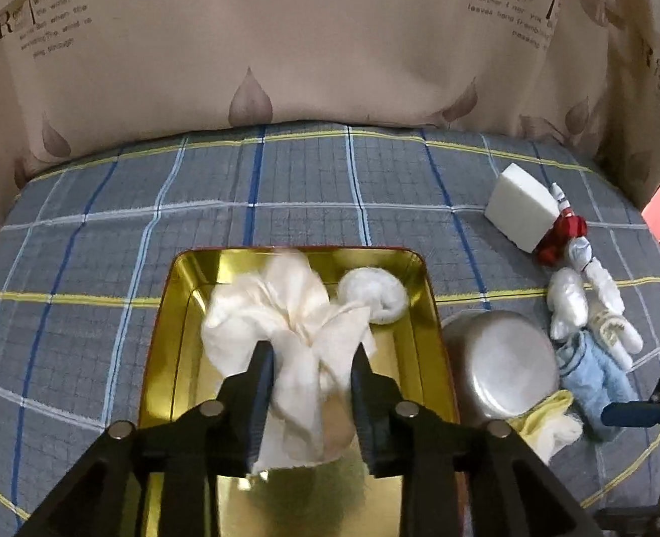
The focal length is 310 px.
What's the 3D distance the surface at [513, 376] to the surface at [328, 127]? -> That's roughly 325 mm.
Let me know the depth of the surface at [281, 206]. -> Close to 293 mm.
Given 700 mm, is the surface at [385, 153] nearer the camera than that? True or false? -> True.
